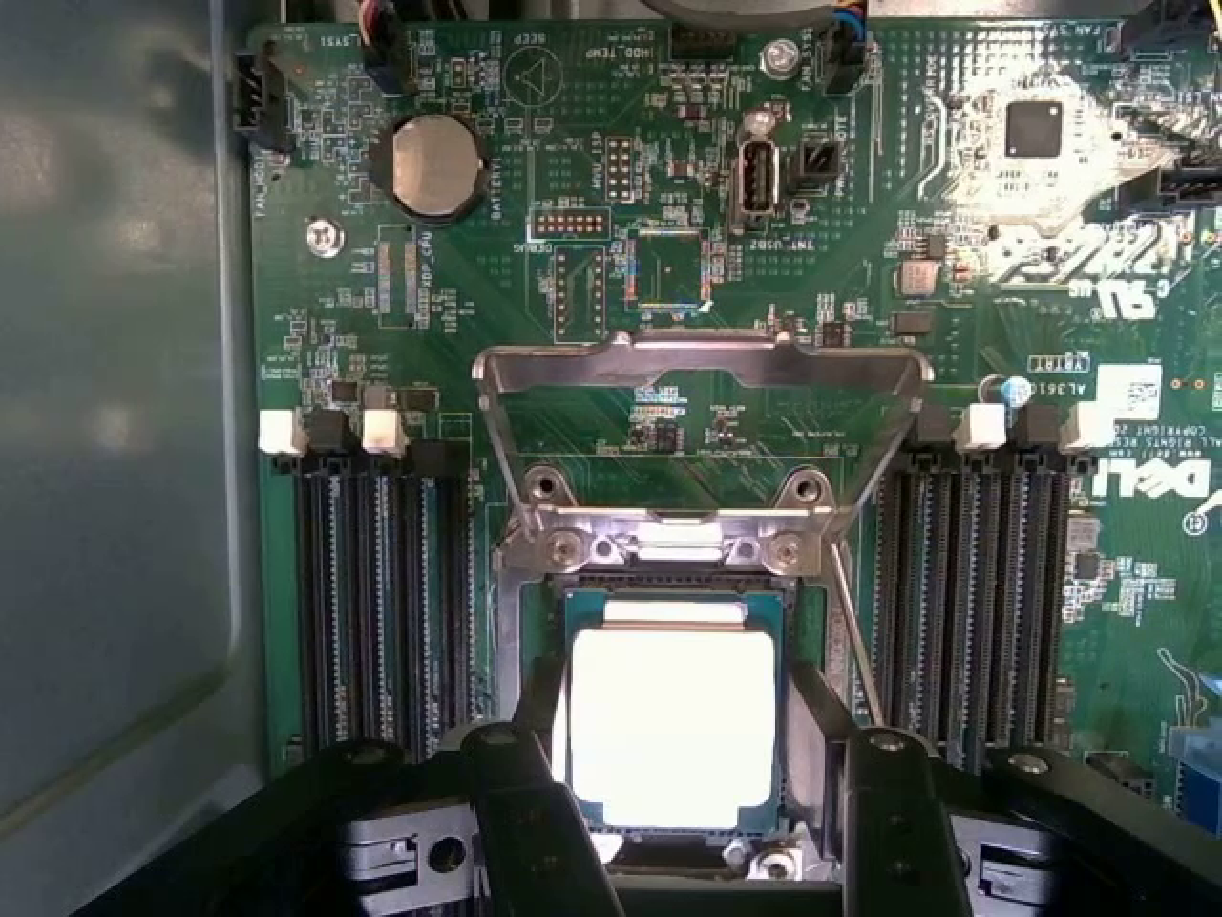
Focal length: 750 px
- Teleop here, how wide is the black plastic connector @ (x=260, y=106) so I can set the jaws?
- 0.01 m.
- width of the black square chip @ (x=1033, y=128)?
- 0.01 m.
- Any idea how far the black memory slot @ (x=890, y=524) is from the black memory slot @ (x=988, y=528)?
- 0.02 m.
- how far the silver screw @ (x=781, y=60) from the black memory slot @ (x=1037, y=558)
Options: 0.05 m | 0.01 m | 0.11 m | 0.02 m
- 0.11 m
